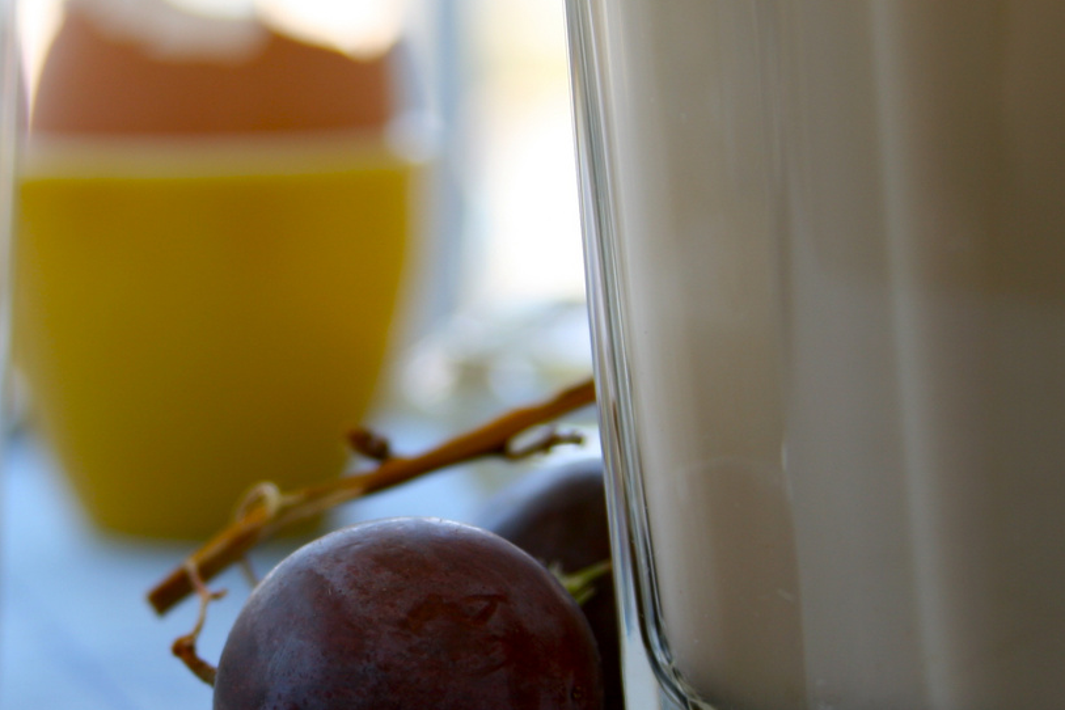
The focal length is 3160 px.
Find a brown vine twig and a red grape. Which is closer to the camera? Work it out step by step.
Brown vine twig: pixel (356, 486), depth ~ 20.8 cm
Red grape: pixel (406, 700), depth ~ 18.0 cm
Comparison: 18.0 < 20.8
Answer: red grape
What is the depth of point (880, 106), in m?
0.175
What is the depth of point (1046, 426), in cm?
17.4
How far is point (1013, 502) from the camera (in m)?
0.175
